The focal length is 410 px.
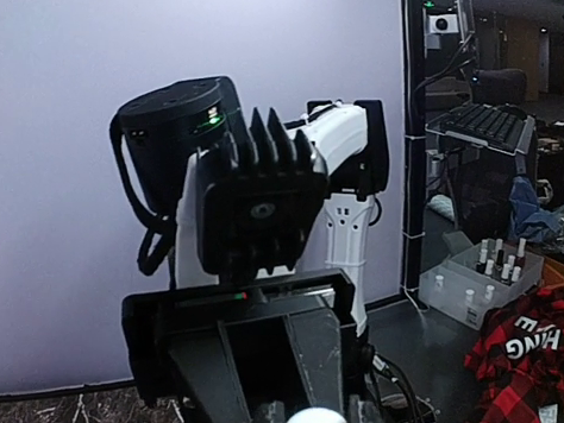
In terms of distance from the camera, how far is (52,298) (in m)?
0.65

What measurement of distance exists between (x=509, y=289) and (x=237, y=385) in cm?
78.0

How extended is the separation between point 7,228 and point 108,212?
191 mm

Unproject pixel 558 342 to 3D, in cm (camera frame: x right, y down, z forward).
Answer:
(45.3, 22.2, 54.3)

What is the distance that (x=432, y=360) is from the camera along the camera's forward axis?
659mm

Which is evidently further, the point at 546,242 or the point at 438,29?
the point at 546,242

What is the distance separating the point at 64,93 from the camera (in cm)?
55.9

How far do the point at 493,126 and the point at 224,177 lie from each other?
749 millimetres

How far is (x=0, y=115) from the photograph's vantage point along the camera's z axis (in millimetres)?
536

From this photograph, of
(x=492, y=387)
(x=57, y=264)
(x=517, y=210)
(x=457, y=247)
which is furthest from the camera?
(x=517, y=210)

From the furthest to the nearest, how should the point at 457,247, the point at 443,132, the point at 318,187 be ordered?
the point at 457,247 → the point at 443,132 → the point at 318,187

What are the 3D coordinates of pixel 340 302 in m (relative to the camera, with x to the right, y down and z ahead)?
(0.026, 0.041, 0.180)

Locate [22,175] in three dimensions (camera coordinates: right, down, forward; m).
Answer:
(-0.426, -0.057, 0.576)

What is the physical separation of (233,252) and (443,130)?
657mm

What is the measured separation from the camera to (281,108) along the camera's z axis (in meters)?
0.67

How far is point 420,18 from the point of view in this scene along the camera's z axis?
65.0cm

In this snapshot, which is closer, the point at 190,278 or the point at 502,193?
the point at 190,278

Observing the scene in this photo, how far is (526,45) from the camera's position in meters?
3.77

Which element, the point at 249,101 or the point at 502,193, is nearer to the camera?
the point at 249,101

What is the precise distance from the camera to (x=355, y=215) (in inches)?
20.04

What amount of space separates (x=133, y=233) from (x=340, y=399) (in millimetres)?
596

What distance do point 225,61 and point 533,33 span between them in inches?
183.02

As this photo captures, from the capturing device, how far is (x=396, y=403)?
57.8cm
